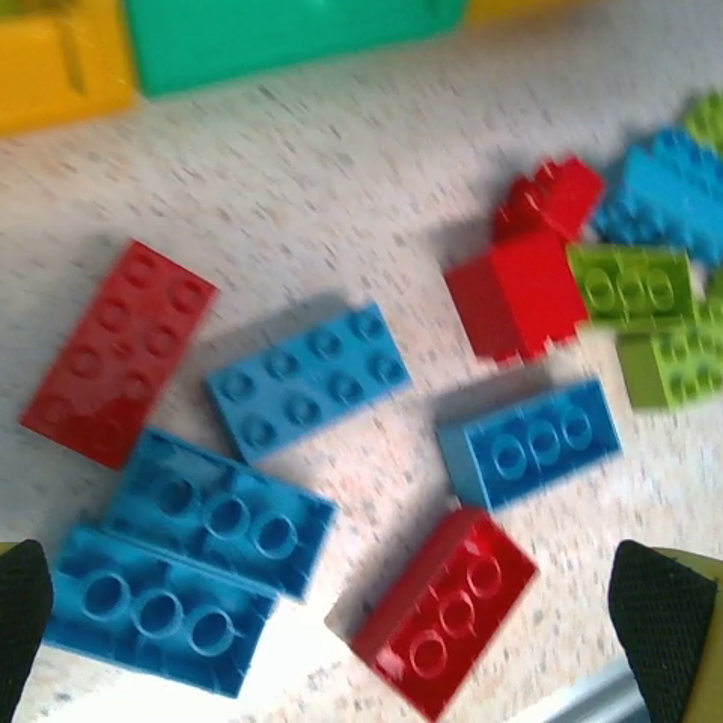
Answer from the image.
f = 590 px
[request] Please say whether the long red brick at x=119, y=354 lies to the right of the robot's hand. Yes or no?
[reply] no
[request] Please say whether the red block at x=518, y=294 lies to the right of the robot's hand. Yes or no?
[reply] yes
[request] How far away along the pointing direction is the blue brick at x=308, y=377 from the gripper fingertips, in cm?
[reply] 9.9 centimeters
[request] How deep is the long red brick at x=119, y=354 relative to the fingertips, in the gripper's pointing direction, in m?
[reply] 0.087 meters
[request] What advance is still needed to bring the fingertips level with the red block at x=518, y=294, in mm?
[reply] 128 millimeters
